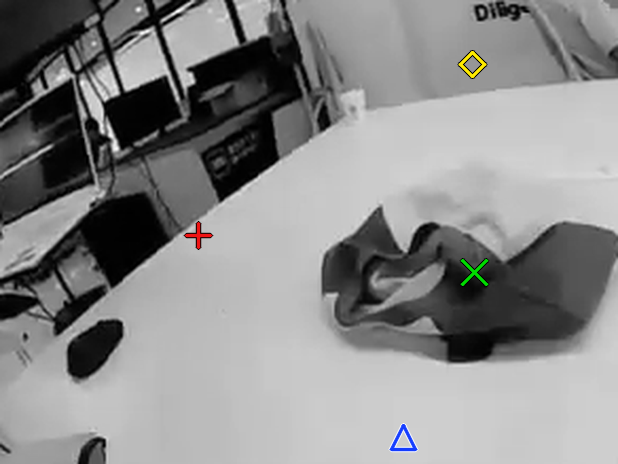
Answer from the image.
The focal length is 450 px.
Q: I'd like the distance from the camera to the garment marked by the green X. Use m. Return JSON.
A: {"answer_m": 0.316}
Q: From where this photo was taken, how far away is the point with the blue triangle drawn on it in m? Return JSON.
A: {"answer_m": 0.271}
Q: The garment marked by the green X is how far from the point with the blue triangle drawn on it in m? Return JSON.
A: {"answer_m": 0.132}
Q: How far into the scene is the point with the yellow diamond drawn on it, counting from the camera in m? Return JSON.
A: {"answer_m": 2.567}
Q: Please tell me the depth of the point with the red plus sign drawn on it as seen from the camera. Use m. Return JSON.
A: {"answer_m": 0.785}
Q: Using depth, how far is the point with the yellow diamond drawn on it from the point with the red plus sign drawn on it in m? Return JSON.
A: {"answer_m": 2.414}
